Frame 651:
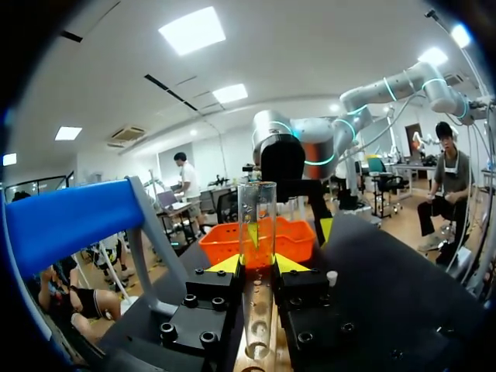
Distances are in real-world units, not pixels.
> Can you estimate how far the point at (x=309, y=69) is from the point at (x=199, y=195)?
About 3.05 metres
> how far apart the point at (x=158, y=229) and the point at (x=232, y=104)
About 3.76 metres
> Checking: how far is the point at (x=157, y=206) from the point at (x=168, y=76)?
About 2.04 metres
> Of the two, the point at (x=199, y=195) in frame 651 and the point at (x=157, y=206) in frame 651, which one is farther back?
The point at (x=199, y=195) in frame 651
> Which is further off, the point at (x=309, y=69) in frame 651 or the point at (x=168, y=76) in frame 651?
The point at (x=309, y=69) in frame 651
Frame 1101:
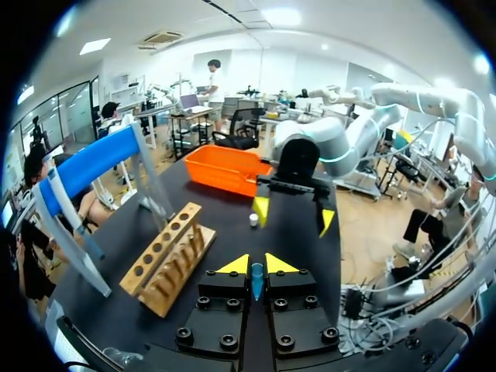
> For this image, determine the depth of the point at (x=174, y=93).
About 2.17 metres
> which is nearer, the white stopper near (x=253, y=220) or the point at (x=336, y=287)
The point at (x=336, y=287)
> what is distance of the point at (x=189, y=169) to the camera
About 0.54 metres
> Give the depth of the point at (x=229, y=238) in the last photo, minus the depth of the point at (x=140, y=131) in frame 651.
-2.65 metres
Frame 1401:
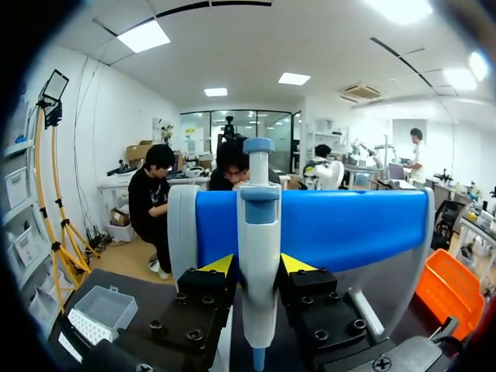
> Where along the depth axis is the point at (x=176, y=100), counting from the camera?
About 4.10 metres
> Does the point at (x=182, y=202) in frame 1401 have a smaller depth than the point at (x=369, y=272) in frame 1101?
Yes
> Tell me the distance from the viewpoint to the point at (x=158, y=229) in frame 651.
About 0.20 metres
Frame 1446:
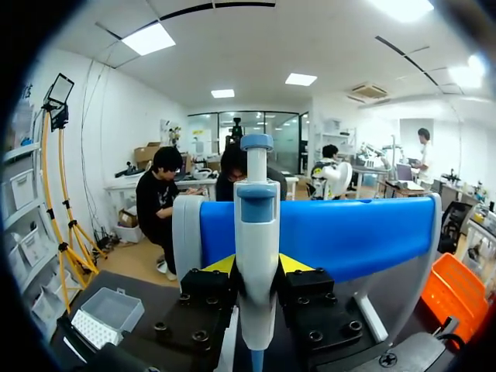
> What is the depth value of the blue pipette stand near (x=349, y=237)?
About 0.11 metres
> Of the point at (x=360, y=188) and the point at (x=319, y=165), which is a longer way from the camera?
The point at (x=360, y=188)
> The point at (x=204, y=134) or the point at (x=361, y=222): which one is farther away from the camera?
The point at (x=204, y=134)
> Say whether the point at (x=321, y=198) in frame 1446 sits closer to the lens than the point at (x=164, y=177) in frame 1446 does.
No
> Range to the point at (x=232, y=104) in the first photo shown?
About 3.31 metres
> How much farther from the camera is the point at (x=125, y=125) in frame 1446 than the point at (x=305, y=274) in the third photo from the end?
1.91 metres
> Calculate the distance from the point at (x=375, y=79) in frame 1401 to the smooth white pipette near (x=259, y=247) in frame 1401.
About 3.72 metres
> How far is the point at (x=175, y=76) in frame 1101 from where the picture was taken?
About 4.07 metres
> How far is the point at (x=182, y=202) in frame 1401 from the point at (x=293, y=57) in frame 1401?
About 3.04 metres
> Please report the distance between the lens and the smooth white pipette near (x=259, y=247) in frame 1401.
About 0.08 metres
